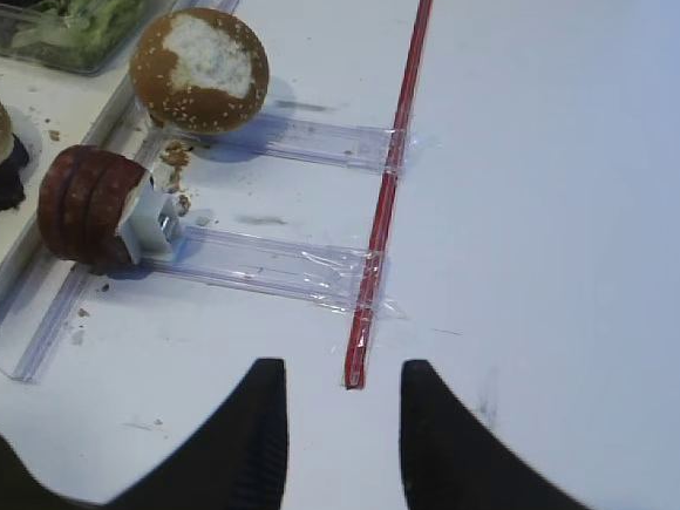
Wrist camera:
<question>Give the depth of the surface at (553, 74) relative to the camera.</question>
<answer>roughly 45.0 centimeters</answer>
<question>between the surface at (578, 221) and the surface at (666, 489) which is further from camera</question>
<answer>the surface at (578, 221)</answer>
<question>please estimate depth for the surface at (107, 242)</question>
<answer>roughly 30.1 centimeters</answer>
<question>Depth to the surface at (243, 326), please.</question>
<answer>roughly 31.9 centimeters</answer>
